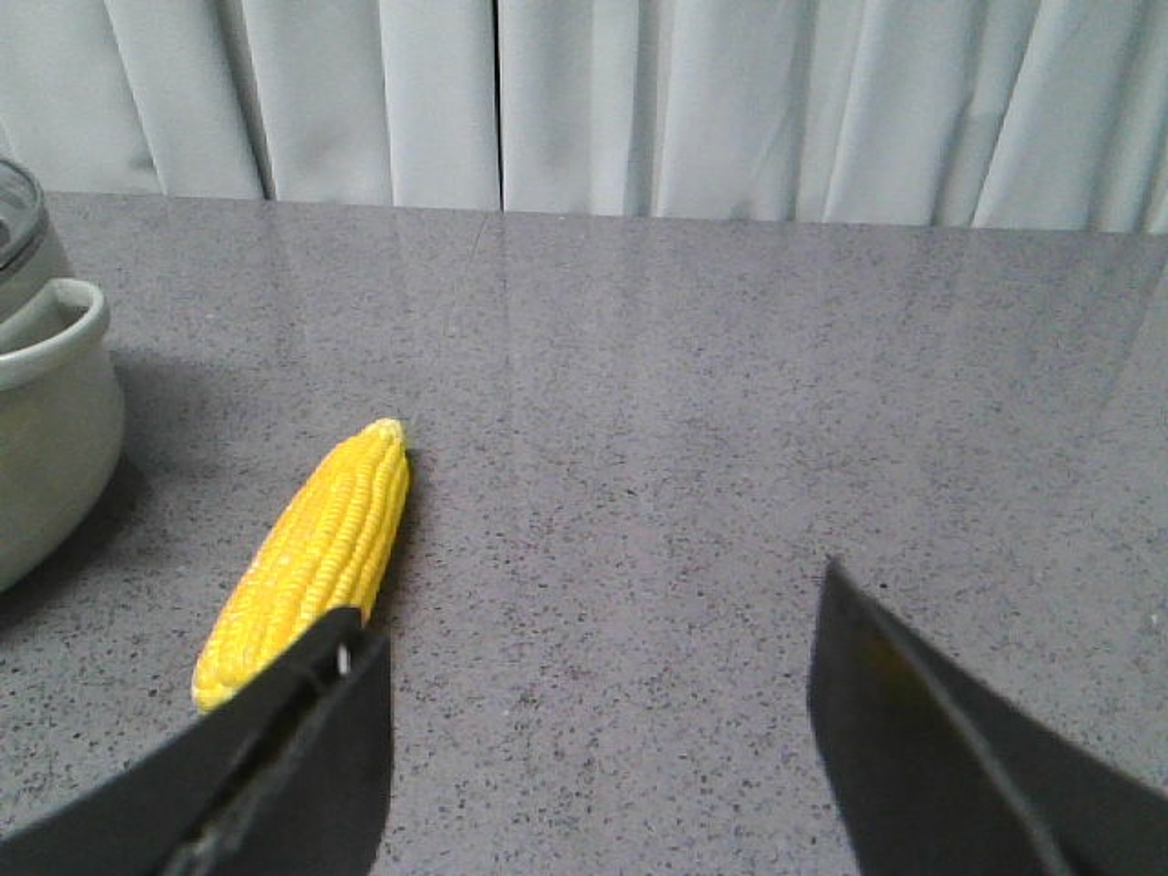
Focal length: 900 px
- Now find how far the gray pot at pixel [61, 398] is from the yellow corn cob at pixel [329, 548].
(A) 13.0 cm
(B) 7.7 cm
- A
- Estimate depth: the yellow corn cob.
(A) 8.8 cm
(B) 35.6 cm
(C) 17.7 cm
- B
